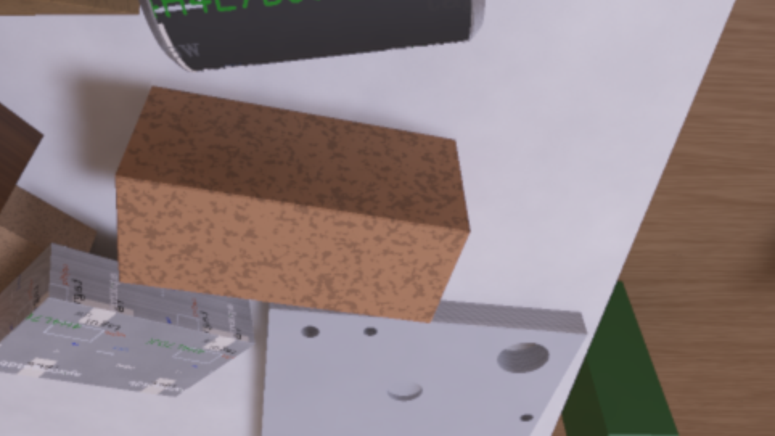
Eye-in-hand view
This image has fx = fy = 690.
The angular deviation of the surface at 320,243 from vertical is 90 degrees.
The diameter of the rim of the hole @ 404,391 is 2.4 cm.
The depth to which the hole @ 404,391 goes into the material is 0.4 cm.
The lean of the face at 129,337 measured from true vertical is 73 degrees.
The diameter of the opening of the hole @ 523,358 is 3.3 cm.
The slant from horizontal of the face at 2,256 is 0 degrees.
